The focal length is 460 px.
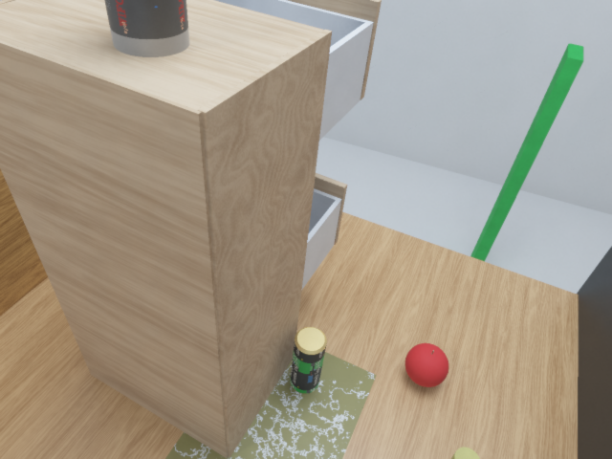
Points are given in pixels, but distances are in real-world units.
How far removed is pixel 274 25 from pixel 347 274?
2.176 ft

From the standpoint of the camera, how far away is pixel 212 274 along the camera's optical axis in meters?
0.440

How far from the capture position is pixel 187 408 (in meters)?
0.681

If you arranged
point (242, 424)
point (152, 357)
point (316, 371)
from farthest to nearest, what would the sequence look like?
point (316, 371) > point (242, 424) > point (152, 357)

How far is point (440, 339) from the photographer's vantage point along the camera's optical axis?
3.053 feet

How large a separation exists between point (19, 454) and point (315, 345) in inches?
19.04

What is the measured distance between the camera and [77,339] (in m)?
0.736

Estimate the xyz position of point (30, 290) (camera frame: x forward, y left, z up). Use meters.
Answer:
(0.934, 0.560, -0.123)

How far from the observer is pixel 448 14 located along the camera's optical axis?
2.385 m

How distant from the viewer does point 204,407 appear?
0.648 metres

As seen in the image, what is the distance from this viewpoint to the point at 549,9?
2.213m

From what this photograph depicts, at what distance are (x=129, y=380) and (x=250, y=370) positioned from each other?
21.9cm

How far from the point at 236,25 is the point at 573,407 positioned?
33.91 inches

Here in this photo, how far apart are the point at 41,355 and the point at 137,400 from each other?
0.213 meters

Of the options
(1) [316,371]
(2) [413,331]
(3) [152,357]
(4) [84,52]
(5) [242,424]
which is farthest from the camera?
(2) [413,331]

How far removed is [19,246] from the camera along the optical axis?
0.873 m

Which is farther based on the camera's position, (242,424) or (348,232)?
(348,232)

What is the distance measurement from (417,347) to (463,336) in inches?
6.25

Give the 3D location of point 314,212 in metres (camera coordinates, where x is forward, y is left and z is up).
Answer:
(0.846, -0.015, 0.031)

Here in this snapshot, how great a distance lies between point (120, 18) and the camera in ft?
1.210

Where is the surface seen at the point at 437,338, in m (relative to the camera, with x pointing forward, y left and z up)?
(0.934, -0.267, -0.220)

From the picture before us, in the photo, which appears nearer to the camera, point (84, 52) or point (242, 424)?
point (84, 52)

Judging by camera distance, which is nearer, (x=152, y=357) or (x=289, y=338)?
(x=152, y=357)
